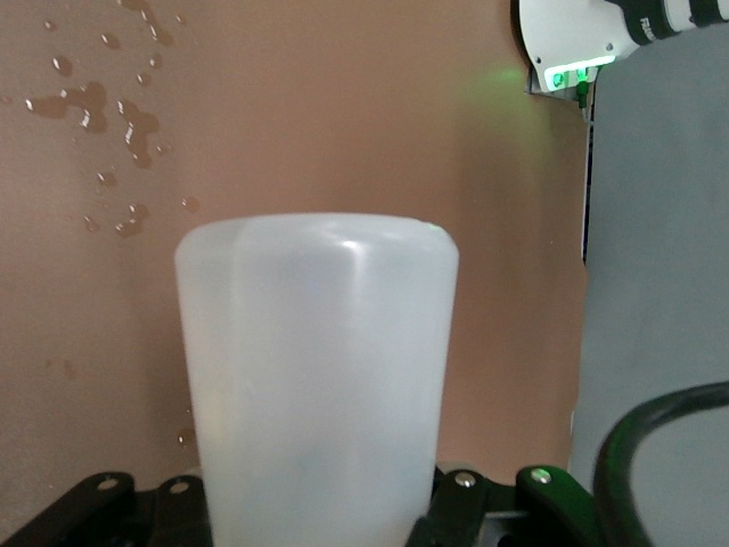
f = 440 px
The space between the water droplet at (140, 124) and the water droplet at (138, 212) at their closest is 2.3 centimetres.
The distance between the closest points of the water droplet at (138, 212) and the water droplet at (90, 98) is 4.4 centimetres.
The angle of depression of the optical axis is 47°.
